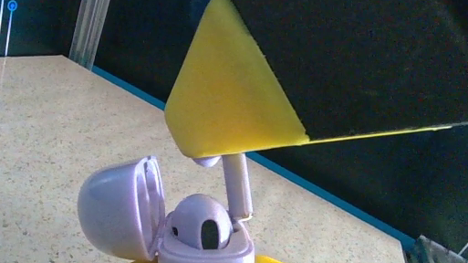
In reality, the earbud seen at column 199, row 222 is 0.012 m wide.
